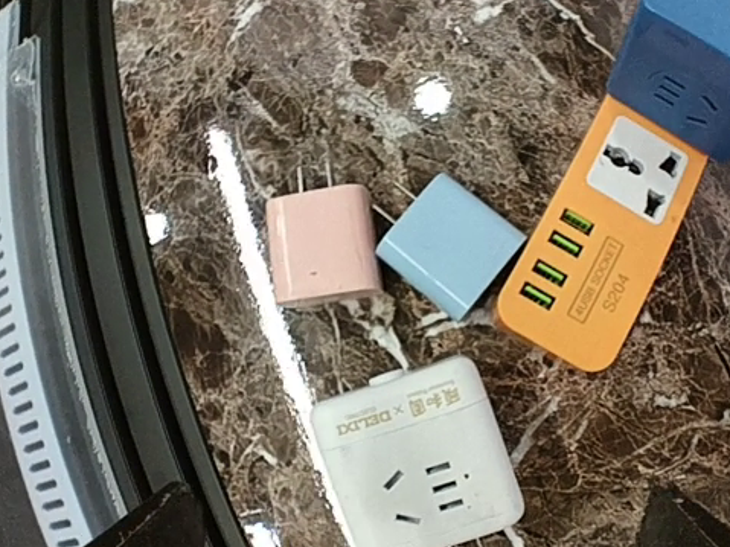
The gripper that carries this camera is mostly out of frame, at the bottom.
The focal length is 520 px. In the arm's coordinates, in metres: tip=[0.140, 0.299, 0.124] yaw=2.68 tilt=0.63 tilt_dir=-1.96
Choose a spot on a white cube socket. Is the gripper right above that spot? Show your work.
White cube socket: at (418, 477)
Going straight down, the gripper lands at: (434, 462)
Offset right in the picture: about -0.004 m
Offset up in the picture: about -0.004 m
Picture right, in the arm's axes = (cos(yaw), sin(yaw)) = (cos(2.68), sin(2.68)) = (-0.895, 0.445)
Picture up, in the arm's axes = (-sin(yaw), cos(yaw)) = (-0.445, -0.895)
Move = offset right * picture right + offset up * picture up = -0.004 * (-0.895, 0.445) + (-0.004) * (-0.445, -0.895) = (0.005, 0.002) m
New position = tip + move = (0.140, 0.299) + (0.005, 0.002) = (0.145, 0.301) m
Distance to move = sqrt(0.005^2 + 0.002^2) = 0.005 m
Lined up (within 0.02 m)? 0.005 < 0.02, so yes
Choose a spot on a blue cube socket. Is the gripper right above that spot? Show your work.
Blue cube socket: at (718, 35)
Going straight down, the gripper lands at: (434, 462)
Offset right in the picture: about 0.089 m
Offset up in the picture: about 0.124 m
Picture right, in the arm's axes = (cos(yaw), sin(yaw)) = (cos(2.68), sin(2.68)) = (-0.895, 0.445)
Picture up, in the arm's axes = (-sin(yaw), cos(yaw)) = (-0.445, -0.895)
Move = offset right * picture right + offset up * picture up = 0.089 * (-0.895, 0.445) + 0.124 * (-0.445, -0.895) = (-0.135, -0.071) m
New position = tip + move = (0.140, 0.299) + (-0.135, -0.071) = (0.005, 0.228) m
Distance to move = sqrt((-0.135)^2 + (-0.071)^2) = 0.153 m
Lined up (within 0.02 m)? 0.153 >= 0.02, so no
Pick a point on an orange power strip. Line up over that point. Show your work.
Orange power strip: at (604, 233)
Going straight down, the gripper lands at: (434, 462)
Offset right in the picture: about 0.062 m
Offset up in the picture: about 0.075 m
Picture right, in the arm's axes = (cos(yaw), sin(yaw)) = (cos(2.68), sin(2.68)) = (-0.895, 0.445)
Picture up, in the arm's axes = (-sin(yaw), cos(yaw)) = (-0.445, -0.895)
Move = offset right * picture right + offset up * picture up = 0.062 * (-0.895, 0.445) + 0.075 * (-0.445, -0.895) = (-0.089, -0.040) m
New position = tip + move = (0.140, 0.299) + (-0.089, -0.040) = (0.051, 0.259) m
Distance to move = sqrt((-0.089)^2 + (-0.040)^2) = 0.098 m
Already lined up (within 0.02 m)? 0.098 >= 0.02, so no
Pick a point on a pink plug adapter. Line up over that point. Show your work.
Pink plug adapter: at (320, 246)
Going straight down, the gripper lands at: (434, 462)
Offset right in the picture: about -0.044 m
Offset up in the picture: about 0.074 m
Picture right, in the arm's axes = (cos(yaw), sin(yaw)) = (cos(2.68), sin(2.68)) = (-0.895, 0.445)
Picture up, in the arm's axes = (-sin(yaw), cos(yaw)) = (-0.445, -0.895)
Move = offset right * picture right + offset up * picture up = -0.044 * (-0.895, 0.445) + 0.074 * (-0.445, -0.895) = (0.006, -0.086) m
New position = tip + move = (0.140, 0.299) + (0.006, -0.086) = (0.146, 0.213) m
Distance to move = sqrt(0.006^2 + (-0.086)^2) = 0.086 m
Already lined up (within 0.02 m)? 0.086 >= 0.02, so no
